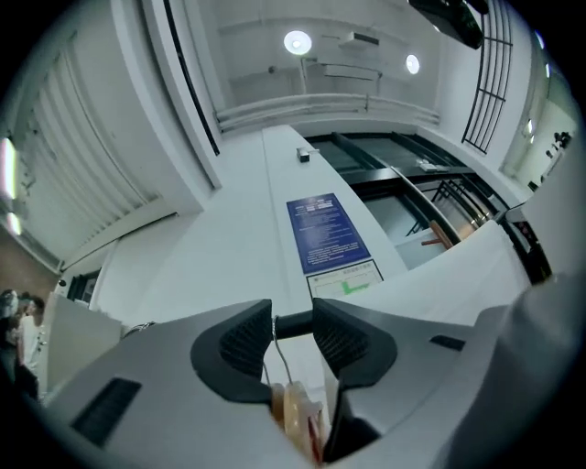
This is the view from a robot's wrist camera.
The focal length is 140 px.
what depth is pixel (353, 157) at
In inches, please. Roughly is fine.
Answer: 84 inches
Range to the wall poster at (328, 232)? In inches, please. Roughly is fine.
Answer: 26 inches
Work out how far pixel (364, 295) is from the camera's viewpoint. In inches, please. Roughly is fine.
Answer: 18 inches
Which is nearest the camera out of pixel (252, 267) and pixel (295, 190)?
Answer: pixel (252, 267)
